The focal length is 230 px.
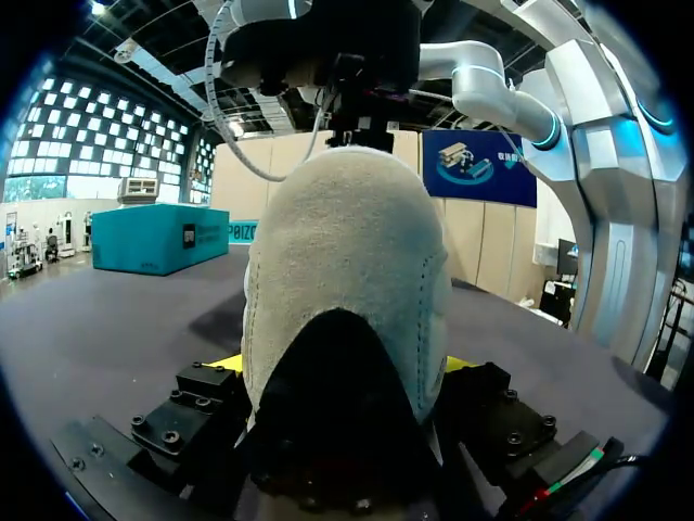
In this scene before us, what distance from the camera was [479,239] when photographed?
2.153 meters

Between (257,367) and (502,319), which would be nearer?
(257,367)

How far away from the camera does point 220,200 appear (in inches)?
92.72

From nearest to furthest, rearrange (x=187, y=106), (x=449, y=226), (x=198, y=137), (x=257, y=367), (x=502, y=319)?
(x=257, y=367) < (x=502, y=319) < (x=449, y=226) < (x=187, y=106) < (x=198, y=137)

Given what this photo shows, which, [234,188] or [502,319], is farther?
[234,188]

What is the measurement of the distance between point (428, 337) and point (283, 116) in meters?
6.605

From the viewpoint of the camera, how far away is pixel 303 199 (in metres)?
0.062

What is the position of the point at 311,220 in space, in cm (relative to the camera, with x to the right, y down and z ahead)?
(-0.9, -1.2, 6.1)

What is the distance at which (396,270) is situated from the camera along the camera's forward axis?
0.061 metres

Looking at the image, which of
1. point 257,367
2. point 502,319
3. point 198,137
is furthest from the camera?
point 198,137

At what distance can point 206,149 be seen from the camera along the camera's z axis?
5329 millimetres

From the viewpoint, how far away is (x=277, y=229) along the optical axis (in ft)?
0.212

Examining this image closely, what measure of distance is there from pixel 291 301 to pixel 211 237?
0.619 m

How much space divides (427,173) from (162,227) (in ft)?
6.452

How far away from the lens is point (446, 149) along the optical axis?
1.670 m

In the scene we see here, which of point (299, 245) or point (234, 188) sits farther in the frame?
point (234, 188)

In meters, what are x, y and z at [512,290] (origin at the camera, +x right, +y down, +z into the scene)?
(2.009, 0.293, 2.211)

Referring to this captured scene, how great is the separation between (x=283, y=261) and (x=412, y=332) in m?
0.042

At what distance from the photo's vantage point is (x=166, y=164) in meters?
4.388

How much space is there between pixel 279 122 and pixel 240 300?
21.341ft

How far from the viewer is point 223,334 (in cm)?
18.4

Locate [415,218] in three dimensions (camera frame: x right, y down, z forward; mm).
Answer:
(20, -13, 61)

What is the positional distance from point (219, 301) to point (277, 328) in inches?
10.00
